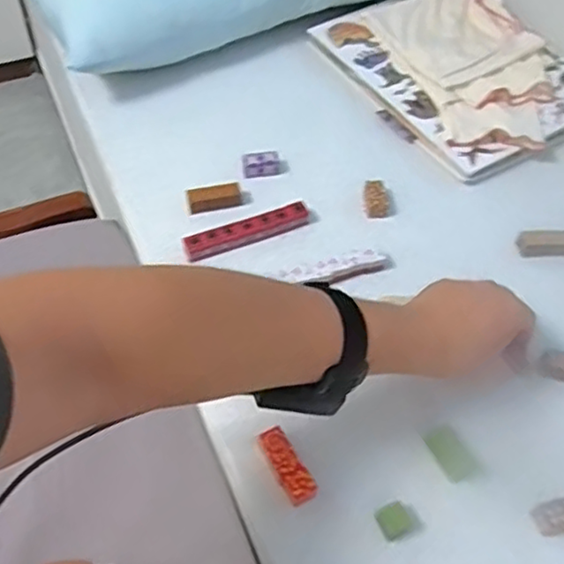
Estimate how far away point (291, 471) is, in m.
0.53
